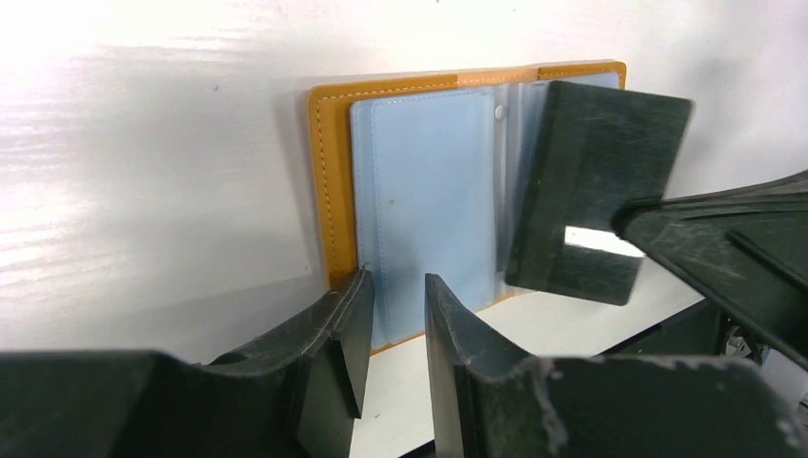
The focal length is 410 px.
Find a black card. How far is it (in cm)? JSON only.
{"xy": [613, 129], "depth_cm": 15.4}
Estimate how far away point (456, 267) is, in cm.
17.3
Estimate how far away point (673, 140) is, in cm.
15.2
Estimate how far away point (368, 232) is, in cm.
14.6
